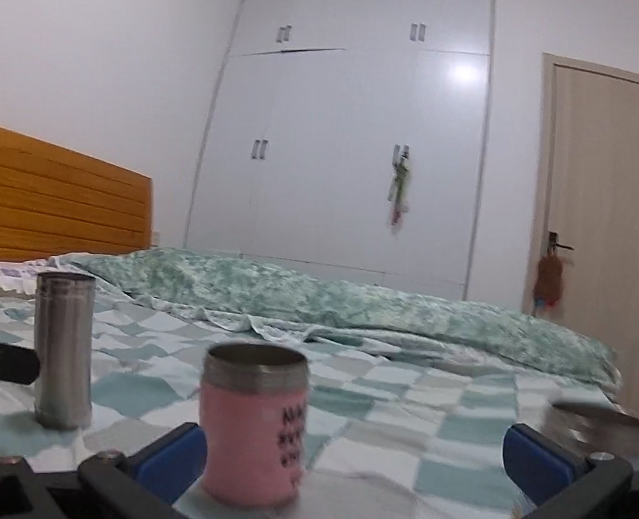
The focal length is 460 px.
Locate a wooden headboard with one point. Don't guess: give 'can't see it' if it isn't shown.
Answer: <7, 184>
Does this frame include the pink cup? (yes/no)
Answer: Yes.
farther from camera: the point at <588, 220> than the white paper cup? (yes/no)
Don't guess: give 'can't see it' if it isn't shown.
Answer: can't see it
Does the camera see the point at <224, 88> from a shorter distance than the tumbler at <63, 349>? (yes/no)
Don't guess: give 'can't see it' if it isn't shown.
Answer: No.
